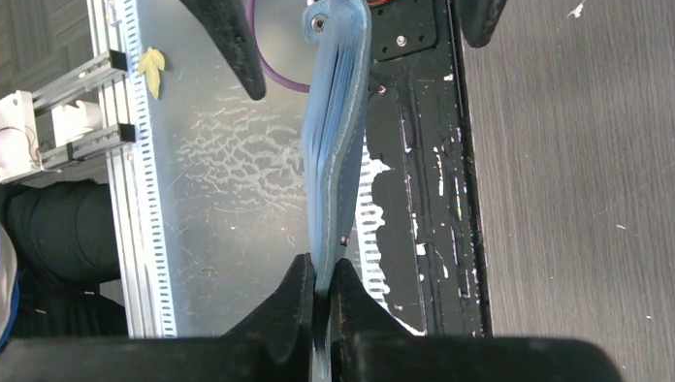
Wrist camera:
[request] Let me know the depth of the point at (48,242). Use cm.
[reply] The camera is 81.7 cm from the point at (48,242).
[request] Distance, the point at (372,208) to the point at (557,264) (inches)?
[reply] Roughly 7.5 in.
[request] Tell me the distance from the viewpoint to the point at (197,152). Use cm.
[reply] Its depth is about 60.1 cm.
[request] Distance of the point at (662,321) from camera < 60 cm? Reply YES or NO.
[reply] YES
